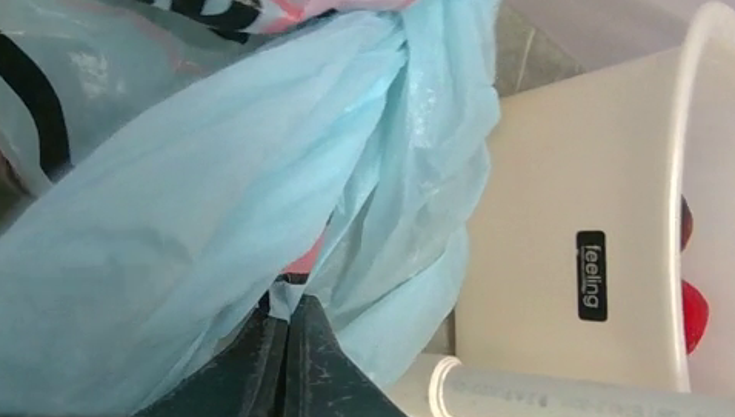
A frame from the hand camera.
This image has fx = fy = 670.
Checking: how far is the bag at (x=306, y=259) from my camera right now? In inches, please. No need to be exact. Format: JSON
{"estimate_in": 5}
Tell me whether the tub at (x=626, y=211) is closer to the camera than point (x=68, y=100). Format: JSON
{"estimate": false}
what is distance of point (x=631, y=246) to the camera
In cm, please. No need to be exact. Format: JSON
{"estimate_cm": 32}
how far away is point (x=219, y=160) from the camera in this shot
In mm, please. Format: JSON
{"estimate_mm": 119}
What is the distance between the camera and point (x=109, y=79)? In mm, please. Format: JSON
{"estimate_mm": 144}
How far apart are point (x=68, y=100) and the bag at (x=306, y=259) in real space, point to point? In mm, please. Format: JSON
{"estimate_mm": 65}
